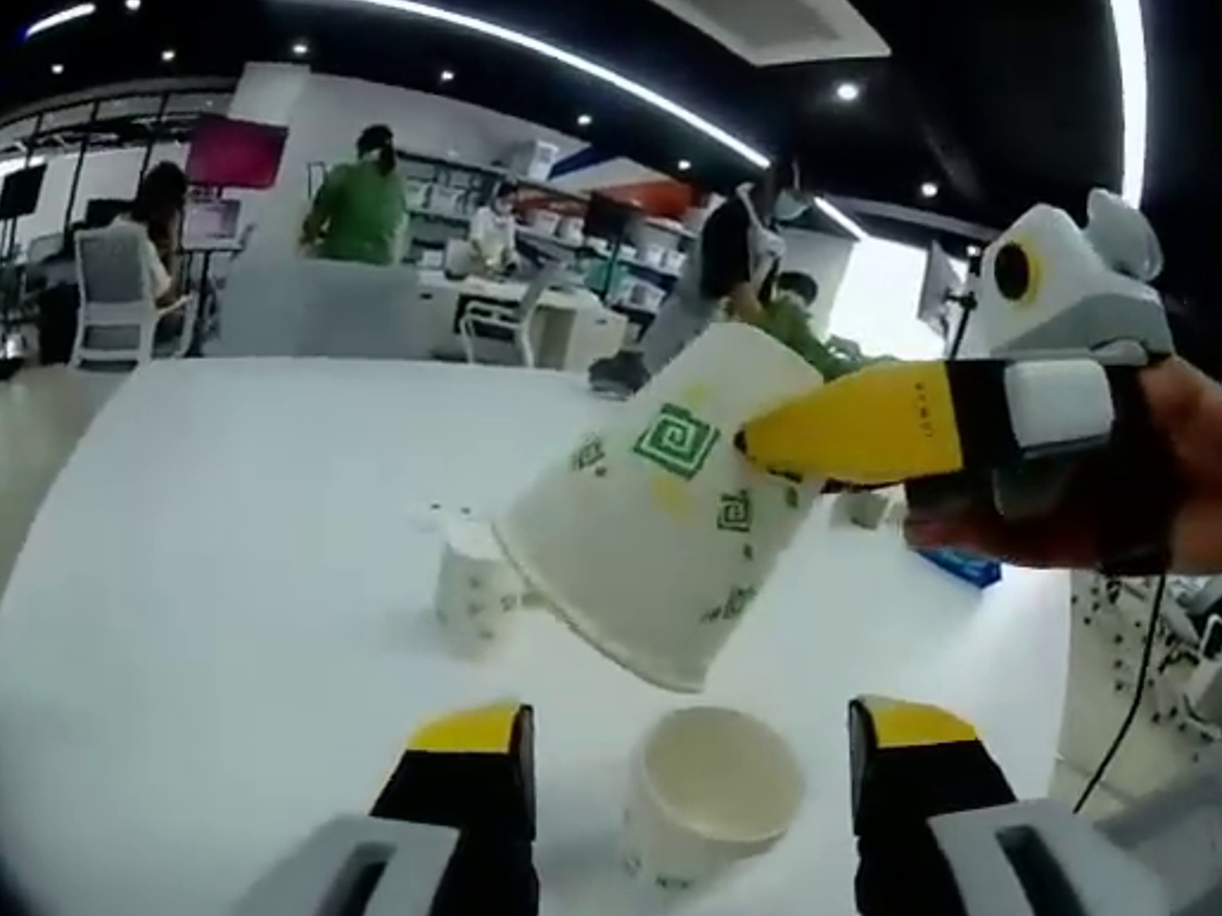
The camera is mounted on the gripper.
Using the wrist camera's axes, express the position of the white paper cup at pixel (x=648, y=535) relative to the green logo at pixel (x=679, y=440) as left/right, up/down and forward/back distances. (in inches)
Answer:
0.3 in left; 0.8 in down; 0.2 in back
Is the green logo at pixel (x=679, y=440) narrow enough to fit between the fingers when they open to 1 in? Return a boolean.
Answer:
true
